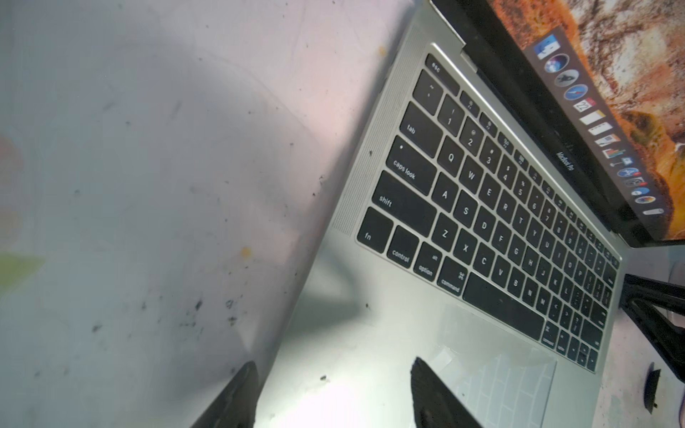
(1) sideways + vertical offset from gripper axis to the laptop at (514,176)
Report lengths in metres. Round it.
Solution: 0.12 metres right, 0.05 metres up
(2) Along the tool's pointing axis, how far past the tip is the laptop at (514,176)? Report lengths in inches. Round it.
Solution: Roughly 4 inches
